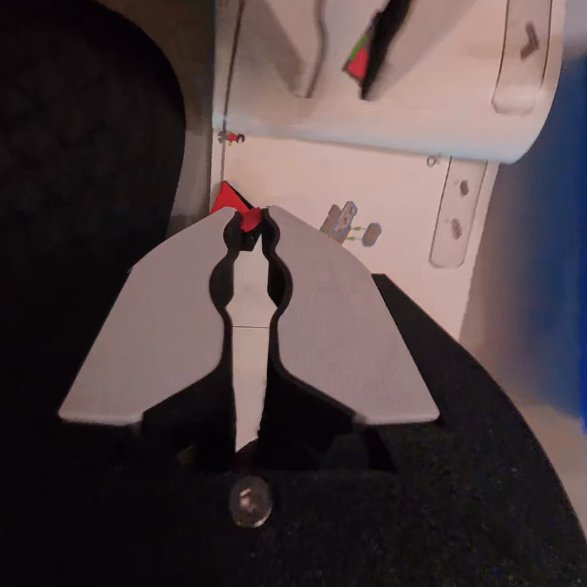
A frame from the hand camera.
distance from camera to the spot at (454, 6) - 87 mm
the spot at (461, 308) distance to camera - 200 mm
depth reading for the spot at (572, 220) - 190 mm
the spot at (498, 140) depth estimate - 153 mm
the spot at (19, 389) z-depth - 67 mm
